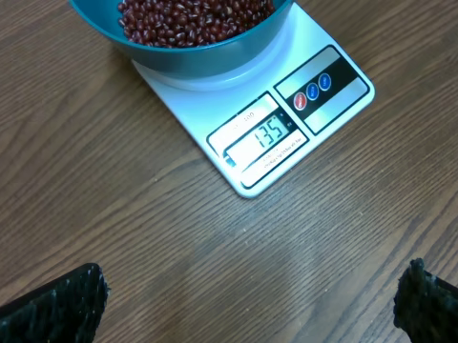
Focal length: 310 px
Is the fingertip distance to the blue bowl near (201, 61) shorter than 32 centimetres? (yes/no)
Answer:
yes
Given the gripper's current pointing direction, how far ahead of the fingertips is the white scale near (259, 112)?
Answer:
about 18.5 centimetres
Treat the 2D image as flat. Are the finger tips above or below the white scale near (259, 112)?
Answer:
below
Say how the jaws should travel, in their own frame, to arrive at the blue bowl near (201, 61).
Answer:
3.5 centimetres left / 4.9 centimetres up / 13.9 centimetres forward
